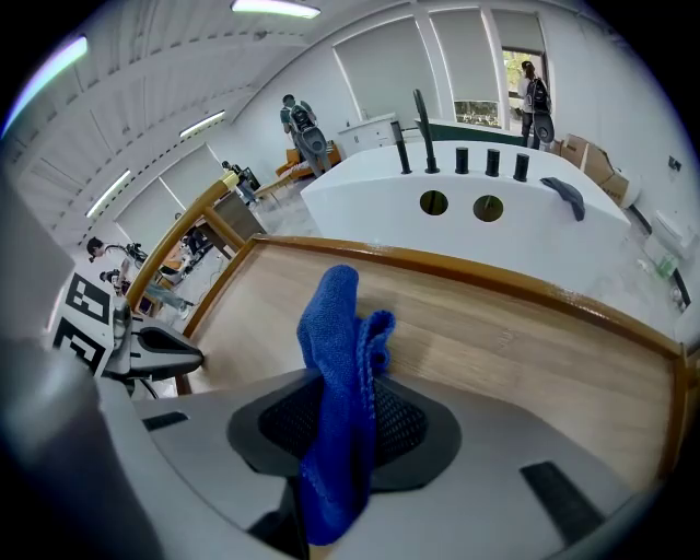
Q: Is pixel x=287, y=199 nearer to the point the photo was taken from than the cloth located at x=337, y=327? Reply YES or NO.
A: NO.
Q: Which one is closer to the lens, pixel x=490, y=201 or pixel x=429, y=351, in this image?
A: Pixel x=429, y=351.
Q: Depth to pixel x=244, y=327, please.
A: 19cm.
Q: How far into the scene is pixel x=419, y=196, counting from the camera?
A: 55cm.
